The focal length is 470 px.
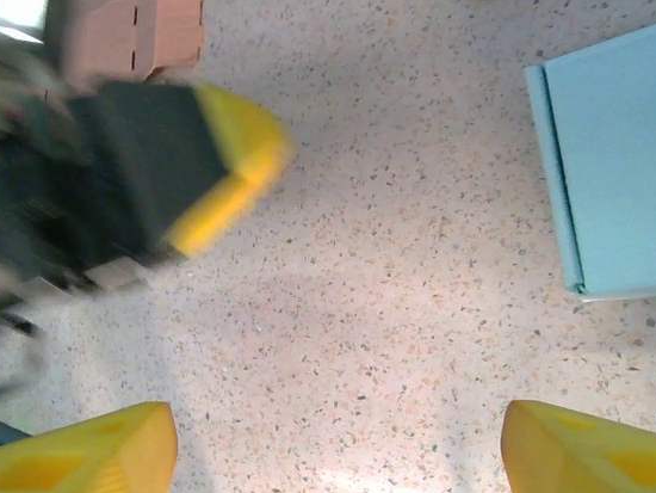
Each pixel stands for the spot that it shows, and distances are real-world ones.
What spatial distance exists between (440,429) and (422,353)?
0.04 metres

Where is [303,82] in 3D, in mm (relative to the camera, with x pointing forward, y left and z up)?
(328, 17, 114)

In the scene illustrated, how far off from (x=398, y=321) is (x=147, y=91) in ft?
0.57

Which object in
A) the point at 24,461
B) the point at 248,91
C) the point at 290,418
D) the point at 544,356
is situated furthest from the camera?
the point at 248,91

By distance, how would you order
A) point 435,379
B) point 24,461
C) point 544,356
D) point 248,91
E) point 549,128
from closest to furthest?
point 24,461 < point 549,128 < point 544,356 < point 435,379 < point 248,91

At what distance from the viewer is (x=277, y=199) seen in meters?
0.32

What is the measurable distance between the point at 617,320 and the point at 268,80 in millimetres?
271

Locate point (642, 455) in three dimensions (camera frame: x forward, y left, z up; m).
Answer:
(0.070, -0.048, -0.032)

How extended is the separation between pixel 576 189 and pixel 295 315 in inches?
7.08

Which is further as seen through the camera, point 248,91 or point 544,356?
point 248,91

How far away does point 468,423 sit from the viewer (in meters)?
0.23

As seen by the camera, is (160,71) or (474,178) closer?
(474,178)

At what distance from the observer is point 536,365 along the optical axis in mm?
222

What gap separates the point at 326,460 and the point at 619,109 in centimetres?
23.2

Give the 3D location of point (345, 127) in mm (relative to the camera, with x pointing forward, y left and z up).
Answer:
(303, -11, 77)

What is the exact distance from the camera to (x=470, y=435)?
0.23 m

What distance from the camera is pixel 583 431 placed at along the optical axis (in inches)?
2.90

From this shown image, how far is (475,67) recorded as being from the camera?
0.860 feet

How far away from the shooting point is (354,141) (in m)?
0.30

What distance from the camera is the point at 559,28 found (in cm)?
24.0

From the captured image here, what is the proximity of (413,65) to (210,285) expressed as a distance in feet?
0.68

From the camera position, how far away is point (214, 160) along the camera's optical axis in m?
0.16

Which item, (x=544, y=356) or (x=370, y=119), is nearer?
(x=544, y=356)
